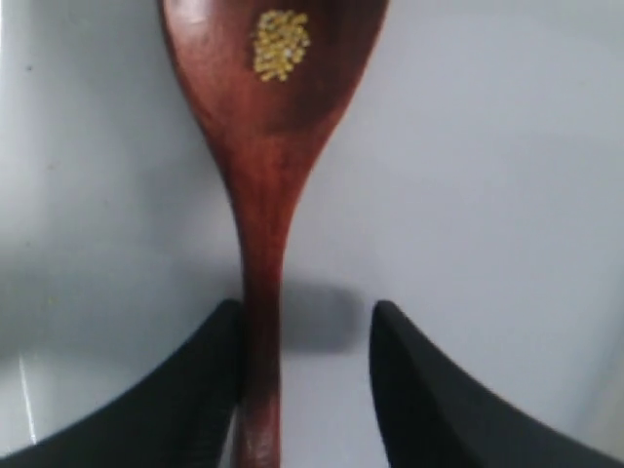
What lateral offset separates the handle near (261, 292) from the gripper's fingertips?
1.0 cm left
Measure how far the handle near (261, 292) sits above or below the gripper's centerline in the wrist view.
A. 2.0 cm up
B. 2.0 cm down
A.
